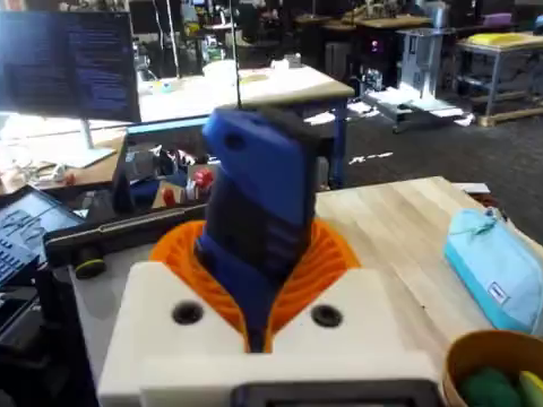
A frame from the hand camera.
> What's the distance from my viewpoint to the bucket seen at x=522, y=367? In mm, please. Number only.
497
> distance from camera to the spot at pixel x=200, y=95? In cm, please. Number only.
197.6
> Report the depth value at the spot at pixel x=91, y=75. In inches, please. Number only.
48.4
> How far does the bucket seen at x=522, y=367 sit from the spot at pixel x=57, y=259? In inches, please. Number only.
20.1
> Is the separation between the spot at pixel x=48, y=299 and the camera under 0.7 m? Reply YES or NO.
YES
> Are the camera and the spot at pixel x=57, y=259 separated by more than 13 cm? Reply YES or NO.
YES
